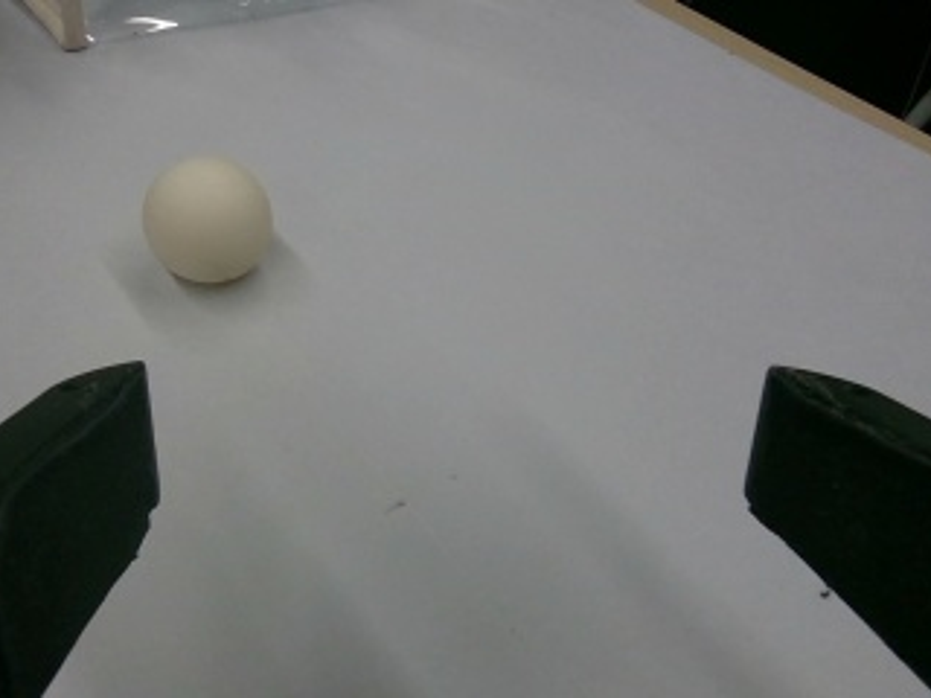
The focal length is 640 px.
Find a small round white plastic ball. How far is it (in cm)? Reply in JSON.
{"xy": [208, 222], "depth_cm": 18.6}
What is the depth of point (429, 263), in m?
0.232
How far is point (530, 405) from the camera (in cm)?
19.6
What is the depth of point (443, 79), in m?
0.324
